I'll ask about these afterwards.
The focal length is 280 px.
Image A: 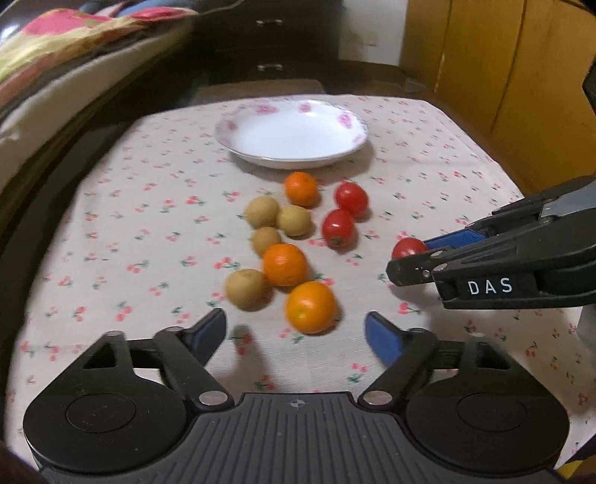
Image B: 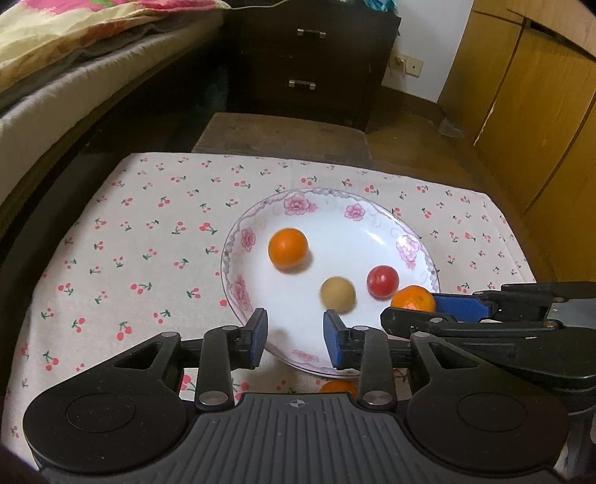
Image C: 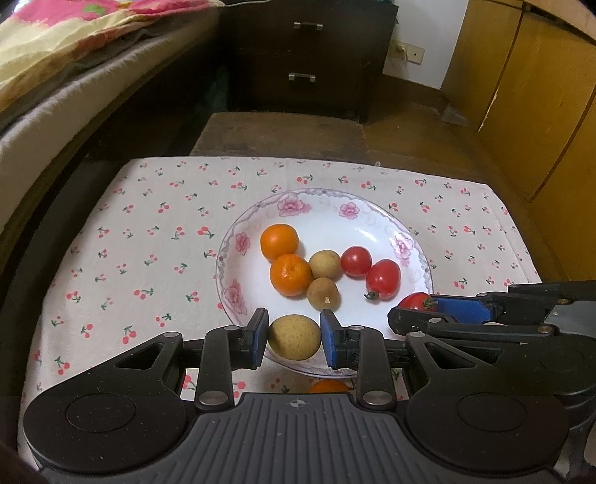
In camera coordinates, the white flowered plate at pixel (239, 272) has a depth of 231 mm.
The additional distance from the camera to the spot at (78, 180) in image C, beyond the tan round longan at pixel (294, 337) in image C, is 105 mm.
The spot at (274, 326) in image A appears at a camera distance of 184 mm.
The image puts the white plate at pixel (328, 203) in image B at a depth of 280 mm.
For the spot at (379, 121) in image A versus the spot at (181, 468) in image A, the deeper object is the spot at (379, 121) in image A.
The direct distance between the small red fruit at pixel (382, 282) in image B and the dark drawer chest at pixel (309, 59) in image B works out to 865 mm.
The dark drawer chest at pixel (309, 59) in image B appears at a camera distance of 774 mm.
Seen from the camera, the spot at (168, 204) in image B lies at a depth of 279 mm.
